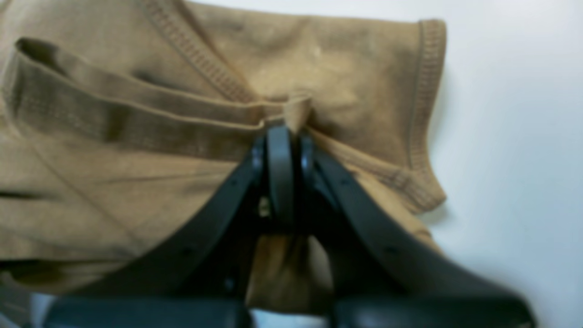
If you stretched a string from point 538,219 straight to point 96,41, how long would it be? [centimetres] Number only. 24.4
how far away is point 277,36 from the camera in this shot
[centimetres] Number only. 10.9
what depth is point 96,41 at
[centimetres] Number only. 10.5
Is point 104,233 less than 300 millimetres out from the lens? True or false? True.
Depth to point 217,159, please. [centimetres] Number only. 11.6
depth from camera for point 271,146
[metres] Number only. 0.092
